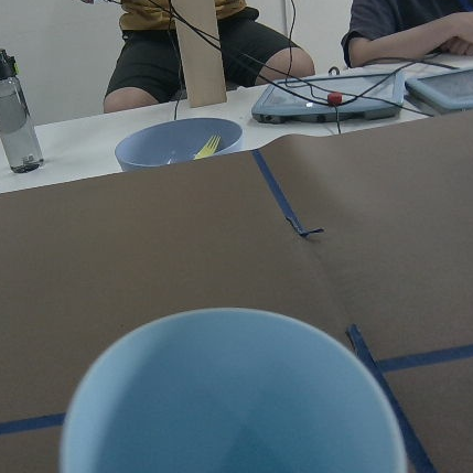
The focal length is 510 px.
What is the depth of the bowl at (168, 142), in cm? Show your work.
Actual size ~ 19.6 cm
Edge pixels: (114, 153), (241, 129)
Size in the image = sqrt((241 - 114)**2 + (153 - 129)**2) = 129 px
Depth = focal length * actual size / size in the image = 510 * 19.6 / 129 = 77.5 cm
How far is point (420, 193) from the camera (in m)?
0.509
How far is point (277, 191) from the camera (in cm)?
55.9
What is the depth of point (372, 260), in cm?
42.4
